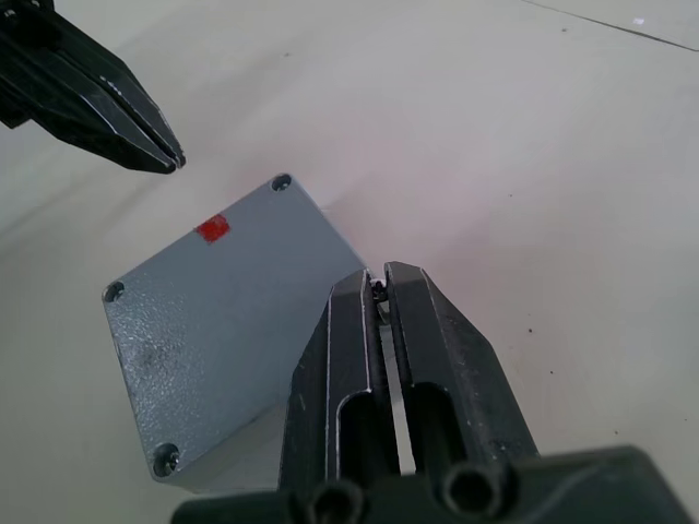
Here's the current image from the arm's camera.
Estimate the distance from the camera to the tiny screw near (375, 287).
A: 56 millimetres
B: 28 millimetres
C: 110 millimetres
C

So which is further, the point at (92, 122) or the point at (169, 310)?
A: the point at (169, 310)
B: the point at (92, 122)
B

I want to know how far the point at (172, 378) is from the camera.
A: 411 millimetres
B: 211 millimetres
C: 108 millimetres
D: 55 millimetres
C

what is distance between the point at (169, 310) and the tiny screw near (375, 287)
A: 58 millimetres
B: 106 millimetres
A

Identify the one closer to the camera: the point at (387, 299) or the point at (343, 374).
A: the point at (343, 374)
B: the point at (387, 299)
A

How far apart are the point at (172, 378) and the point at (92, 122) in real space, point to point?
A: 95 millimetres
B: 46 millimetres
A

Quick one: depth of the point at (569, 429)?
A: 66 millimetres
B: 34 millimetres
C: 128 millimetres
C

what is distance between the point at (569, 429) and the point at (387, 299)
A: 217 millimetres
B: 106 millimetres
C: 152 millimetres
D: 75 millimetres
D

